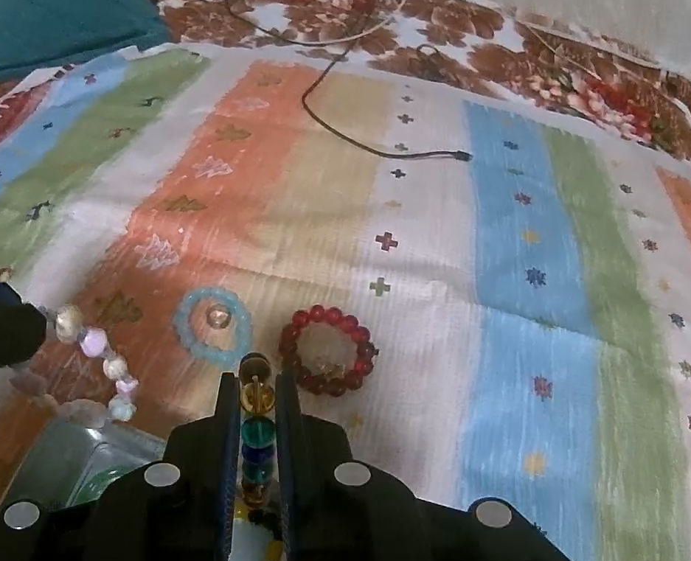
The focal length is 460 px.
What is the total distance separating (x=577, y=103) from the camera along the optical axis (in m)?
0.673

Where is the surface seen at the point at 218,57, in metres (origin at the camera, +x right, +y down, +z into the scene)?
(-0.183, -0.345, 0.618)

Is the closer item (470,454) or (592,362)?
(470,454)

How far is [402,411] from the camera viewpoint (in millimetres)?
294

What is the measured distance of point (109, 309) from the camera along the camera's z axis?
0.310 metres

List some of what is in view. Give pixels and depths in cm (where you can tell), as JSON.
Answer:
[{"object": "open metal box", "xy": [89, 453], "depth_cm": 22.9}, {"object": "multicoloured bead bracelet", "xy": [257, 438]}]

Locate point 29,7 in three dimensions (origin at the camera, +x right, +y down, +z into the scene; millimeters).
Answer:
(-561, -524, 578)

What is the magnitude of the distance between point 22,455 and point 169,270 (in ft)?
0.611

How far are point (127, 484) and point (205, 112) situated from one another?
0.519 meters

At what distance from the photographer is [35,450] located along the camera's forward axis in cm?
17.7

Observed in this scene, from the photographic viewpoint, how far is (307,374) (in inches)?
12.02

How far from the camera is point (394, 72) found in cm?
64.4

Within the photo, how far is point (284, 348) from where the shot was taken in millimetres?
317

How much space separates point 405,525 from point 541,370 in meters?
0.294

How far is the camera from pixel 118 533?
0.185 ft

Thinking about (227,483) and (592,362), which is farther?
(592,362)

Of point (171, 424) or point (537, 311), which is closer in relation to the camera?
point (171, 424)

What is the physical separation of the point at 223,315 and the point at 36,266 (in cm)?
17.8
